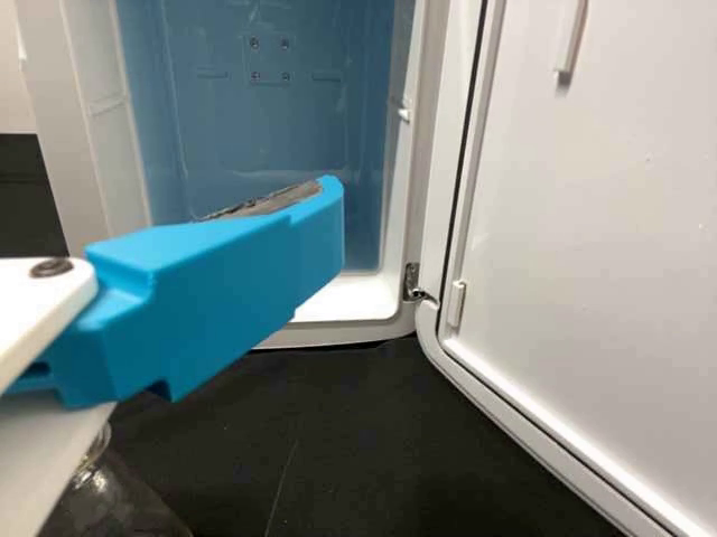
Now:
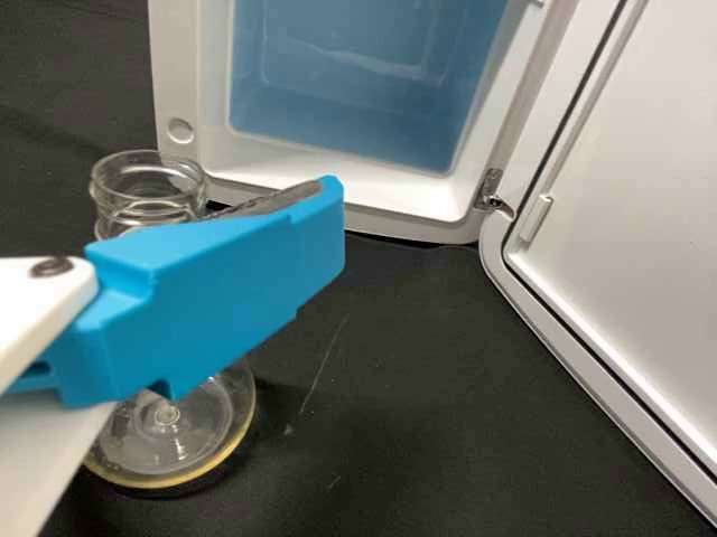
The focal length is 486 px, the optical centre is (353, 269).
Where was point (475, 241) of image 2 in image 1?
[414, 331]
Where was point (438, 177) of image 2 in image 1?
[370, 275]
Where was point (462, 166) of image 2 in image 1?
[387, 260]
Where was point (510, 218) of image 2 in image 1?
[435, 307]
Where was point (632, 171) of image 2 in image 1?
[520, 250]
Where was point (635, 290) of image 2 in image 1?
[557, 359]
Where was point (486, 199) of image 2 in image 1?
[411, 292]
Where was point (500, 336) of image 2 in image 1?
[452, 426]
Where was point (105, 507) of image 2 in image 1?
out of view
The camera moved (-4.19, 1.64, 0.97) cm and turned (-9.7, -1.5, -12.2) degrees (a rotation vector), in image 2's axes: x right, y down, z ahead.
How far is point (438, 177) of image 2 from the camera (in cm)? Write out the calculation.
Match in image 1: (370, 275)
Lens distortion: small
Without the rotation = (370, 275) rotated by (9.7, 1.5, 12.2) degrees = (390, 198)
Shift in x = 390 − 438 = -48 px
Pixels from centre = 390 − 353 = 37 px
Depth = (focal length × move right − pixels from centre × move ahead) ÷ shift = (486 × (-4.19) − 37 × 0.97) ÷ (-48) = (-2036.34 − 35.89) ÷ (-48) = -2072.23 ÷ (-48) = 43.2 cm
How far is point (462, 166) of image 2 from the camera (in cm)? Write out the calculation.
Match in image 1: (387, 260)
Lens distortion: small
Without the rotation = (387, 260) rotated by (9.7, 1.5, 12.2) degrees = (410, 186)
Shift in x = 410 − 462 = -52 px
Pixels from centre = 410 − 353 = 57 px
Depth = (focal length × move right − pixels from centre × move ahead) ÷ shift = (486 × (-4.19) − 57 × 0.97) ÷ (-52) = (-2036.34 − 55.29) ÷ (-52) = -2091.63 ÷ (-52) = 40.2 cm
